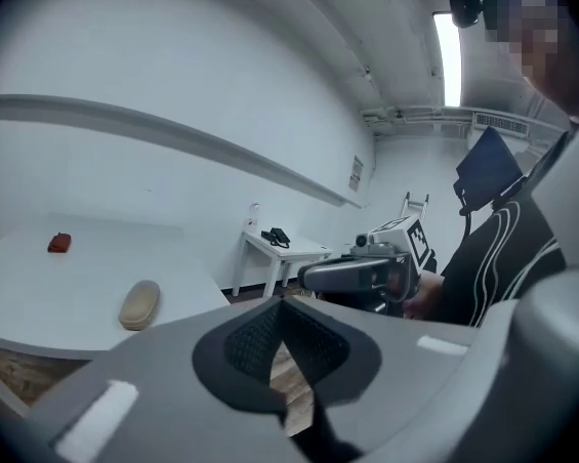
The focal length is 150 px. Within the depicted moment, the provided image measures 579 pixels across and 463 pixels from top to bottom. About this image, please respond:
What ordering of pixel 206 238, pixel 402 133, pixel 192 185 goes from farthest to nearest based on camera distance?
pixel 402 133
pixel 206 238
pixel 192 185

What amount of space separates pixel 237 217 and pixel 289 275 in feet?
3.586

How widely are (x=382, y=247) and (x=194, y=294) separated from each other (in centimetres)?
52.6

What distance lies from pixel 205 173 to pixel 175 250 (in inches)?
27.24

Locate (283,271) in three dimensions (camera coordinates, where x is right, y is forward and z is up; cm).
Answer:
(-8.1, 203.2, -54.3)

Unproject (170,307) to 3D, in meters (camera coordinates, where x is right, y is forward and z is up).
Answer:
(-0.325, 0.339, -0.214)

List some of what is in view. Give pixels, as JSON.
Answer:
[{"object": "case", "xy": [140, 304]}]

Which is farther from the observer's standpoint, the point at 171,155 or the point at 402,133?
the point at 402,133

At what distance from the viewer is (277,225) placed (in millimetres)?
1724

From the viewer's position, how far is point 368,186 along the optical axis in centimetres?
282.1

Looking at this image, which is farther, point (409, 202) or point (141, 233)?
point (409, 202)

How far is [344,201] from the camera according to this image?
8.136 ft

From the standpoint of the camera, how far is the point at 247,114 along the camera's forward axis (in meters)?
1.010

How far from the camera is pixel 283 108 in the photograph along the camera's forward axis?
118.4 cm

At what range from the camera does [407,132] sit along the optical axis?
2191mm

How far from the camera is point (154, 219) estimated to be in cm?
91.5

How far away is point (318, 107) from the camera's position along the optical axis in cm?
144.1

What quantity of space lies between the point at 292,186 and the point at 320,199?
550mm
